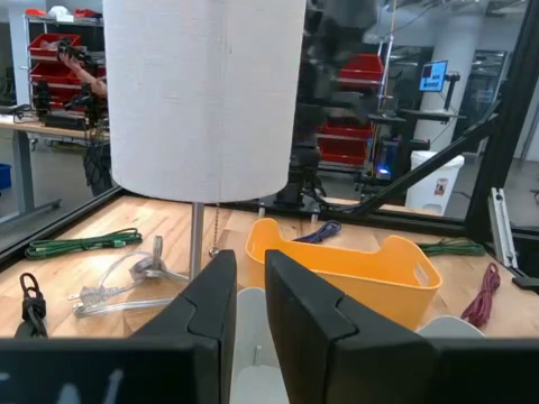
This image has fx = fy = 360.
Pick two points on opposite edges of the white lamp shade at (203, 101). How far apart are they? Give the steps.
Real span ~ 14.0 cm
Endpoints: (109, 101), (294, 101)
Span in pixels = 294 - 109 = 185 px
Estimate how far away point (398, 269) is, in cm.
46.5
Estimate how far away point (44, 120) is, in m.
2.24
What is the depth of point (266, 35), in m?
0.24
